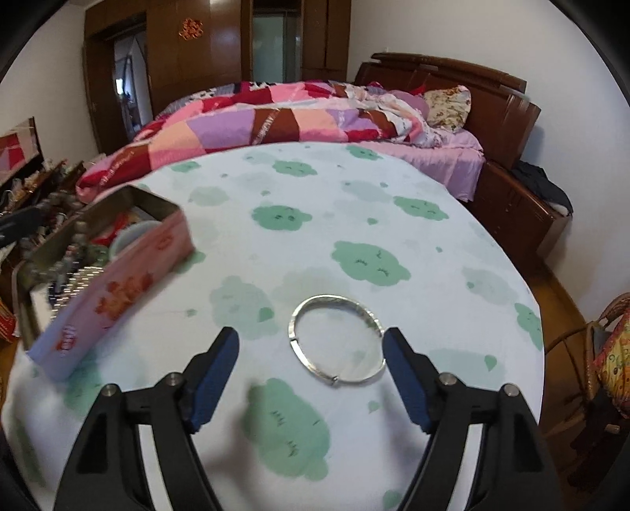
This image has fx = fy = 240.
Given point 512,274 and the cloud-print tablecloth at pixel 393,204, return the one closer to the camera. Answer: Point 512,274
